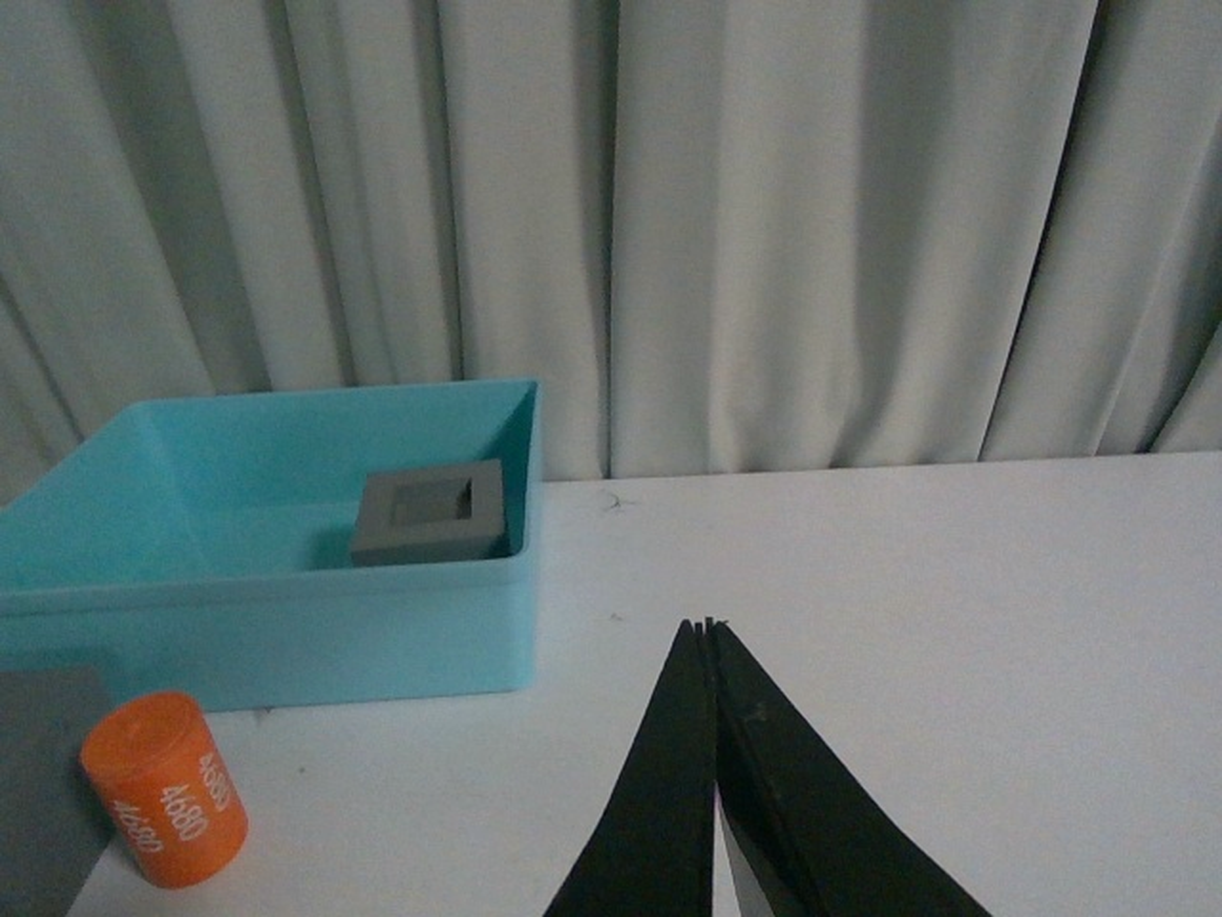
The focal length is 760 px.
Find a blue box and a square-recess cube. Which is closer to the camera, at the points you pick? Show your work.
Blue box: at (176, 558), depth ~ 57.5 cm
Square-recess cube: at (440, 514), depth ~ 47.8 cm
Depths: 47.8 < 57.5
Answer: square-recess cube
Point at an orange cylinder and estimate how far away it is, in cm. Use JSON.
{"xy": [149, 759], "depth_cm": 31.7}
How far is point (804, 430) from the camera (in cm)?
64.1
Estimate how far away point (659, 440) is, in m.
0.632
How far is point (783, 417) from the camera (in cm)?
63.5
